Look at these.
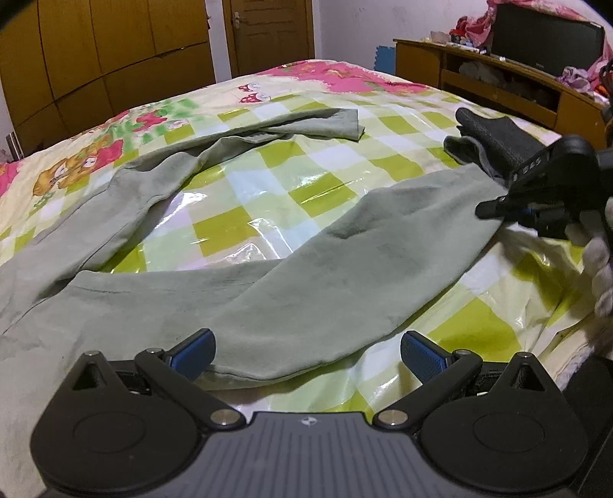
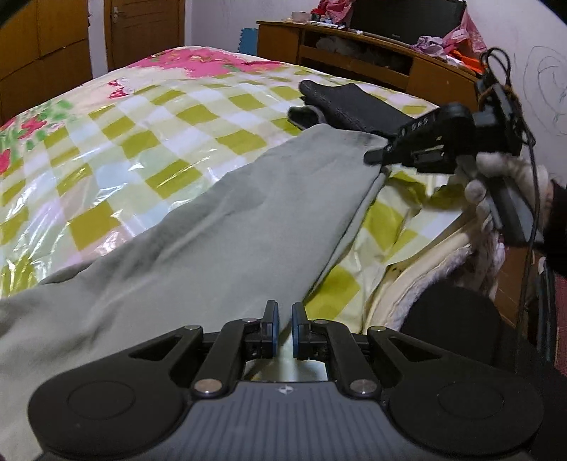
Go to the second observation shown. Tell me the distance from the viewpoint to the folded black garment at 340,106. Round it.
Around 36 cm.
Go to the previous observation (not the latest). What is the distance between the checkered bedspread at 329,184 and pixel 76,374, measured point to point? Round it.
Around 29 cm.
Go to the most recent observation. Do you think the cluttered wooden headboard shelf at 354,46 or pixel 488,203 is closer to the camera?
Pixel 488,203.
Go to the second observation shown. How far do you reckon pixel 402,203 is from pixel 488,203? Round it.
Around 11 cm.
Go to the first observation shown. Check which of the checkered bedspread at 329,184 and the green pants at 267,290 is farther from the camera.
The checkered bedspread.
